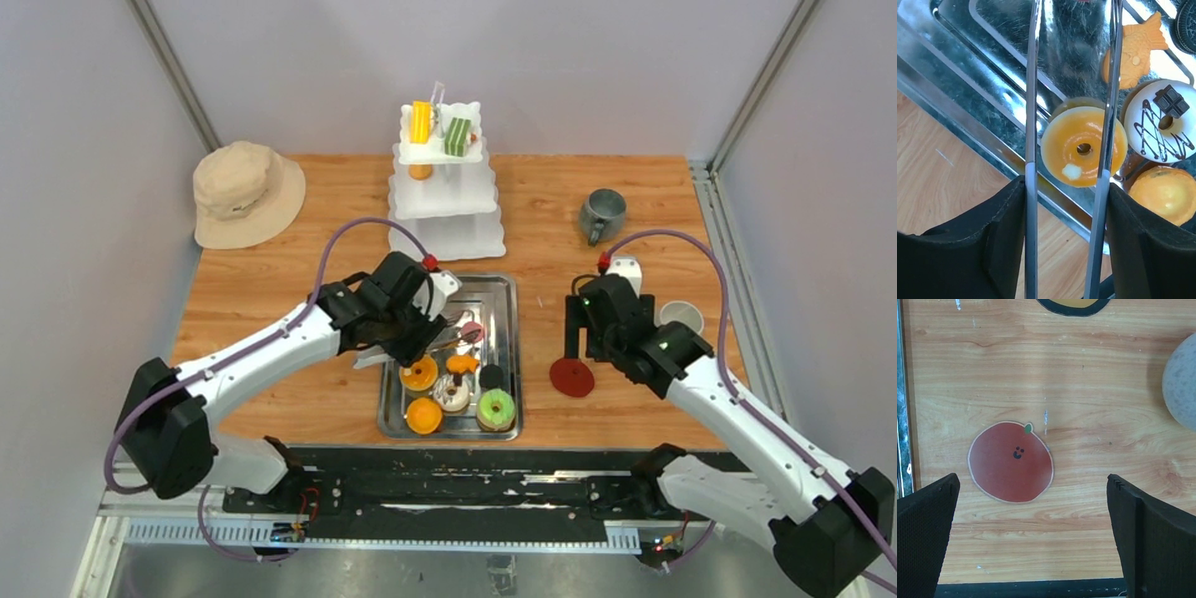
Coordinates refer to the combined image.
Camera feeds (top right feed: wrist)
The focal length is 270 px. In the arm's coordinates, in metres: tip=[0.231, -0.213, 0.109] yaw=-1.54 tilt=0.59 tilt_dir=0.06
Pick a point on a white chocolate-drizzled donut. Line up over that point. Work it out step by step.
White chocolate-drizzled donut: pixel (1168, 121)
Where the gripper would land: (1070, 151)
Gap right in the picture ≈ 0.078 m
Gap up in the picture ≈ 0.024 m
Picture right, in the arm's axes = (cos(yaw), sin(yaw)) = (cos(-1.54), sin(-1.54)) = (0.031, -1.000)
Picture up, in the arm's axes = (-sin(yaw), cos(yaw)) = (1.000, 0.031)
Move = gap right · picture right + gap up · picture up = 0.078 · (0.031, -1.000) + 0.024 · (1.000, 0.031) = (0.026, -0.077) m
Target = tip + move = (0.231, -0.213) + (0.026, -0.077) = (0.257, -0.290) m
Distance to move = √(0.026² + (-0.077)²) = 0.081 m
Lined up before the move (within 0.02 m)? 0.081 ≥ 0.02, so no
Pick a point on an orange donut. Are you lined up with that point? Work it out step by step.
Orange donut: pixel (1082, 146)
Where the gripper would land: (1070, 151)
Gap right in the picture ≈ 0.010 m
Gap up in the picture ≈ 0.003 m
Picture right, in the arm's axes = (cos(yaw), sin(yaw)) = (cos(-1.54), sin(-1.54)) = (0.031, -1.000)
Picture up, in the arm's axes = (-sin(yaw), cos(yaw)) = (1.000, 0.031)
Move = gap right · picture right + gap up · picture up = 0.010 · (0.031, -1.000) + 0.003 · (1.000, 0.031) = (0.003, -0.010) m
Target = tip + move = (0.231, -0.213) + (0.003, -0.010) = (0.234, -0.223) m
Distance to move = √(0.003² + (-0.010)²) = 0.010 m
Lined up (within 0.02 m)? 0.010 < 0.02, so yes
